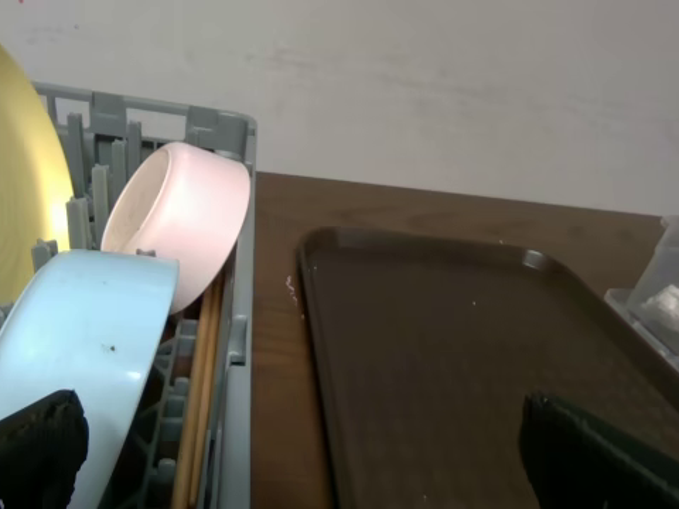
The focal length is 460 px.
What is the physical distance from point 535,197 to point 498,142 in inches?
4.65

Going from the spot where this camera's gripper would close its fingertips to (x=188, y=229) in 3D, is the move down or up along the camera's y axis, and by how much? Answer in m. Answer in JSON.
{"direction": "up", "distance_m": 0.048}

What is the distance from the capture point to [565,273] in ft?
1.665

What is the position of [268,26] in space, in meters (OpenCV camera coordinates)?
(-0.081, -0.257, 0.510)

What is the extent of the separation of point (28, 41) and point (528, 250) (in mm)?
595

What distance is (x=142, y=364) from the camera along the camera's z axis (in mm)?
141

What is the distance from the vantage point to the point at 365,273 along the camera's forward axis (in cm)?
44.0

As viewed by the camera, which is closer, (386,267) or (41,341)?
(41,341)

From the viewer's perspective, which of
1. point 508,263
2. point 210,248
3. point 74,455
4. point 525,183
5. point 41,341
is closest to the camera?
point 74,455

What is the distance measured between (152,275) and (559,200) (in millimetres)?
685

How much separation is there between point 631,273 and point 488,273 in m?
0.205

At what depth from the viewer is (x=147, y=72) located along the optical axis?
0.509 m

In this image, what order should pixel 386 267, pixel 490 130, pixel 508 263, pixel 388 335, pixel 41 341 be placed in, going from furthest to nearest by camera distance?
pixel 490 130 > pixel 508 263 > pixel 386 267 > pixel 388 335 > pixel 41 341

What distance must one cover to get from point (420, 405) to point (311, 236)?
0.679 feet

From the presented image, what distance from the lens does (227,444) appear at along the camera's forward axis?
0.153 metres

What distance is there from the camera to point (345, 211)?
0.552 meters

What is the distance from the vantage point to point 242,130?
0.462 meters

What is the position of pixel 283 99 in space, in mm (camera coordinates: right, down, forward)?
(-69, -189, 557)

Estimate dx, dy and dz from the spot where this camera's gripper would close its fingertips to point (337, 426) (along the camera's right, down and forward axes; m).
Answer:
(0.008, 0.073, 0.191)

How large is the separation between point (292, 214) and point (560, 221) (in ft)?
1.275

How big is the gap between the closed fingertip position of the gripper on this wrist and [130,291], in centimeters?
9.2

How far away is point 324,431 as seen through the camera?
285 millimetres

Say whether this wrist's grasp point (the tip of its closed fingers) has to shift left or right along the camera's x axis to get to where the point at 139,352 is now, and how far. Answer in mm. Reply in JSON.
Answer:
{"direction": "left", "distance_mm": 55}

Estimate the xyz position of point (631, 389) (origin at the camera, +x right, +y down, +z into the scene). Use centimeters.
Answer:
(23.2, 10.8, 38.5)

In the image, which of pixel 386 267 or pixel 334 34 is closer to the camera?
pixel 386 267

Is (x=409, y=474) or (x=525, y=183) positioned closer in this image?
(x=409, y=474)

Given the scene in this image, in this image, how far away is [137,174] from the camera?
0.306 meters
